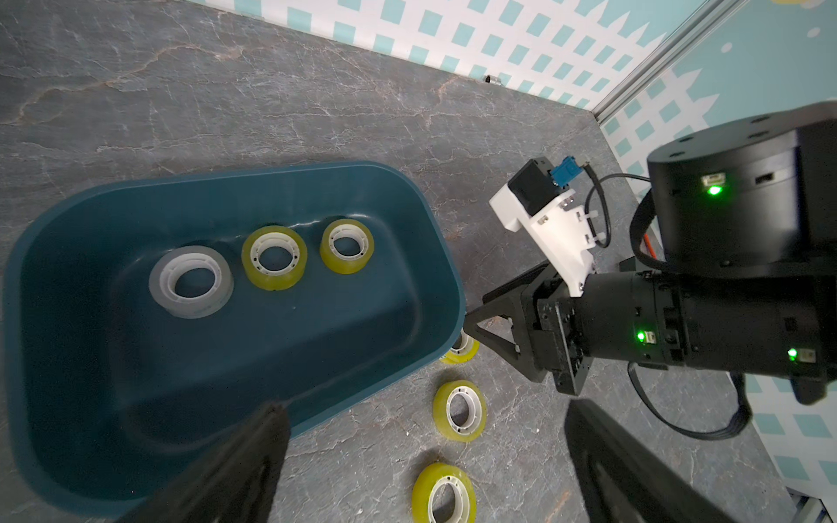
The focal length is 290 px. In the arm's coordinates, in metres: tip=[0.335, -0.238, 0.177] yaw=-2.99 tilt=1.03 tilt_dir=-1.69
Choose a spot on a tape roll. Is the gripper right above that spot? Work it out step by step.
Tape roll: pixel (193, 256)
Going straight down, the gripper lands at: (336, 422)
Error right in the image ≈ -0.120 m
Error up in the image ≈ 0.099 m
Image right, in the arm's axes = (cos(yaw), sin(yaw)) = (cos(-2.99), sin(-2.99)) = (-0.989, -0.151)
Image up, in the arm's axes = (-sin(yaw), cos(yaw)) = (0.151, -0.989)
Move = error right · image right + error up · image up = -0.120 · (-0.989, -0.151) + 0.099 · (0.151, -0.989) = (0.134, -0.080) m
Target = tip + move = (0.335, -0.238) + (0.134, -0.080) = (0.469, -0.318) m
Distance to move = √(0.134² + (-0.080)²) = 0.156 m
Lined up (within 0.02 m)? 0.156 ≥ 0.02, so no
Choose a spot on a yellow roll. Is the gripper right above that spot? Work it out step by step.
Yellow roll: pixel (271, 236)
Going straight down, the gripper lands at: (336, 422)
Error right in the image ≈ -0.075 m
Error up in the image ≈ 0.127 m
Image right, in the arm's axes = (cos(yaw), sin(yaw)) = (cos(-2.99), sin(-2.99)) = (-0.989, -0.151)
Image up, in the arm's axes = (-sin(yaw), cos(yaw)) = (0.151, -0.989)
Move = error right · image right + error up · image up = -0.075 · (-0.989, -0.151) + 0.127 · (0.151, -0.989) = (0.093, -0.114) m
Target = tip + move = (0.335, -0.238) + (0.093, -0.114) = (0.428, -0.352) m
Distance to move = √(0.093² + (-0.114)²) = 0.147 m
Lined up (within 0.02 m)? 0.147 ≥ 0.02, so no
